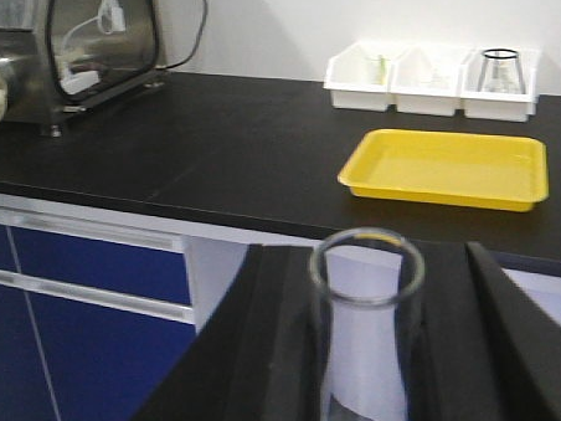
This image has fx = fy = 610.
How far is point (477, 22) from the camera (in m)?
1.515
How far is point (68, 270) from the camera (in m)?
1.176
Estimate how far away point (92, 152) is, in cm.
126.1
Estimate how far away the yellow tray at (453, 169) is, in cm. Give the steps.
Real span ≈ 33.9 cm
Edges: (346, 161), (547, 176)
Span in the image = √((547 − 346)² + (176 − 161)²) = 202 px
Distance = focal length × real span ÷ span in the image = 610 × 33.9 ÷ 202 = 102.4 cm
